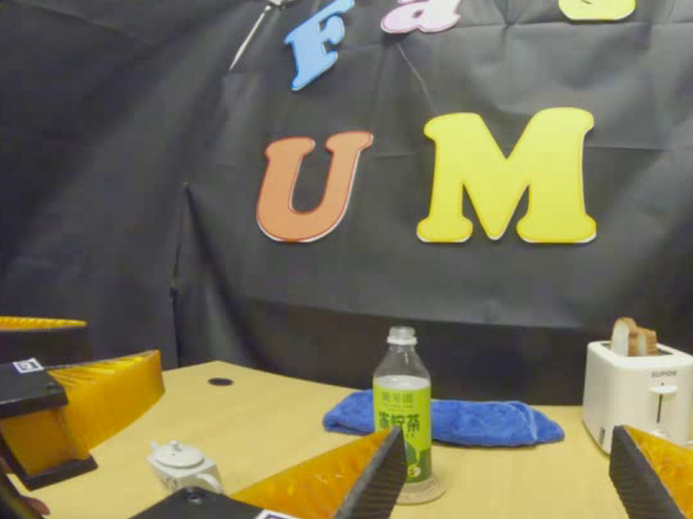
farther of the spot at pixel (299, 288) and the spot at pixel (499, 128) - The spot at pixel (299, 288)
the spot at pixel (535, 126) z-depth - 73.0 cm
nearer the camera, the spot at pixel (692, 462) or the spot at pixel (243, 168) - The spot at pixel (692, 462)
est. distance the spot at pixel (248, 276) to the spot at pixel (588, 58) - 102.9 cm
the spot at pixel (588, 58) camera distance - 69.5 cm
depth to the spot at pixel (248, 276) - 107.0 cm
